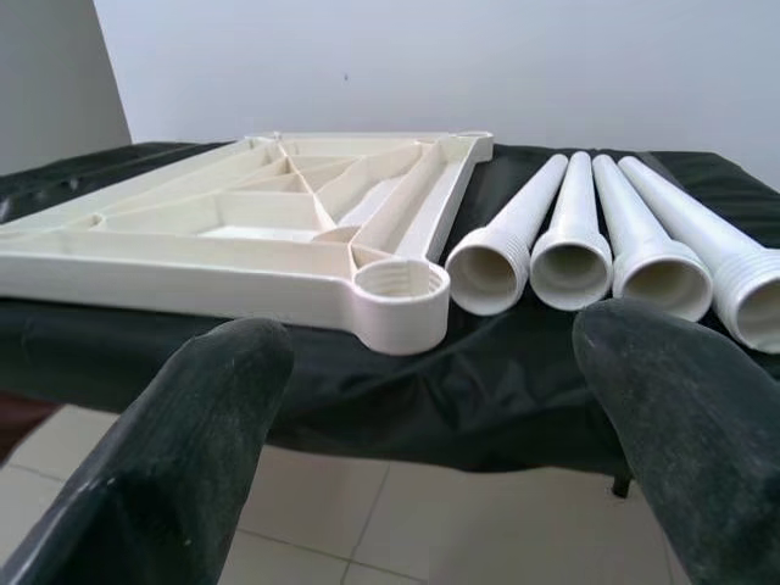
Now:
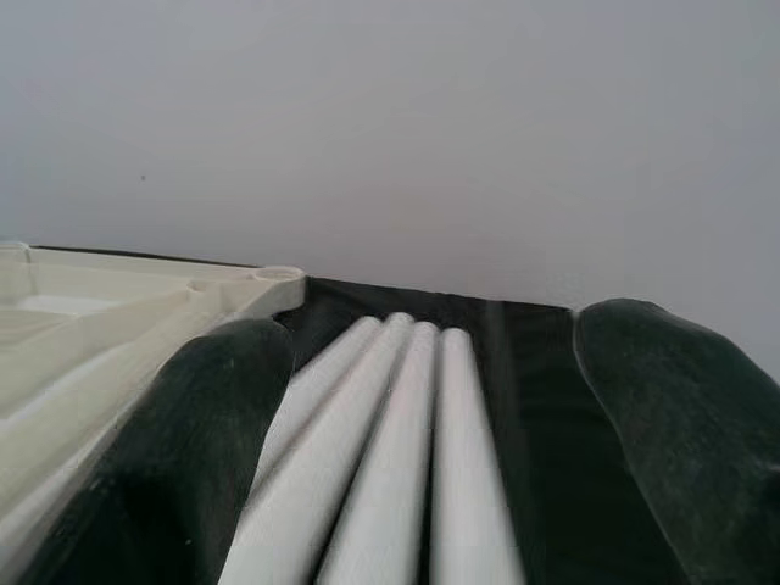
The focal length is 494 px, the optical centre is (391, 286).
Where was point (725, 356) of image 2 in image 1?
on the gripper
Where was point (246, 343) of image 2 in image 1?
on the gripper
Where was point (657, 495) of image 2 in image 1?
on the gripper
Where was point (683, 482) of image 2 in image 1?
on the gripper
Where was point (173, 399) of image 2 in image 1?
on the gripper
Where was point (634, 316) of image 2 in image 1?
on the gripper
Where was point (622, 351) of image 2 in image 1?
on the gripper
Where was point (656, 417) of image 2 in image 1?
on the gripper
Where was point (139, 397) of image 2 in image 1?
on the gripper
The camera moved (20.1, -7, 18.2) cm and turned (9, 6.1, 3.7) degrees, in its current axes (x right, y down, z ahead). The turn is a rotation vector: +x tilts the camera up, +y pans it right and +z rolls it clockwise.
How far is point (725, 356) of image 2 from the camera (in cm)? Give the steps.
Same point in image 1: it moves with the camera, so can't triangulate
Depth: about 7.0 cm
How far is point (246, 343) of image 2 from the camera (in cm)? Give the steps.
Same point in image 1: it moves with the camera, so can't triangulate
Depth: about 8.2 cm
